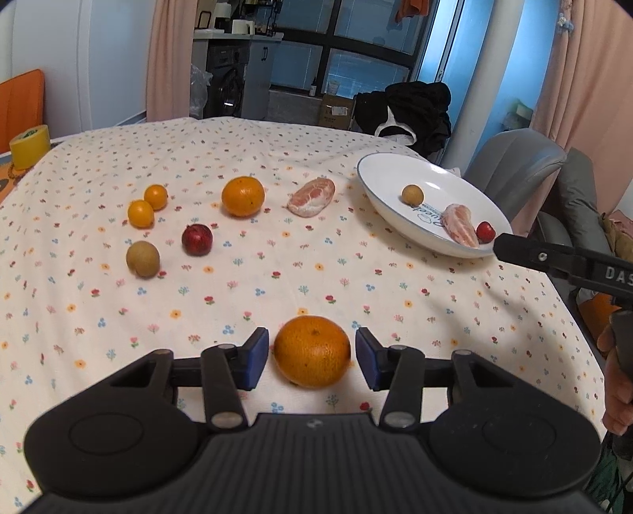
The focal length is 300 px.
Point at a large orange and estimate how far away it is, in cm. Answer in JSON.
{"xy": [313, 351], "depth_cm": 14.1}
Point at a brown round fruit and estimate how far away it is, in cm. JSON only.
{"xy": [143, 259], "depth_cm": 18.7}
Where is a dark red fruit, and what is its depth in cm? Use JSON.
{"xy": [197, 239], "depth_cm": 21.7}
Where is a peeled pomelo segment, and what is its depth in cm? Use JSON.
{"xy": [311, 197], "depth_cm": 28.7}
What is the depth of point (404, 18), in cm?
185.5
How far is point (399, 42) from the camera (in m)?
2.023
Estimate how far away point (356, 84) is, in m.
2.396
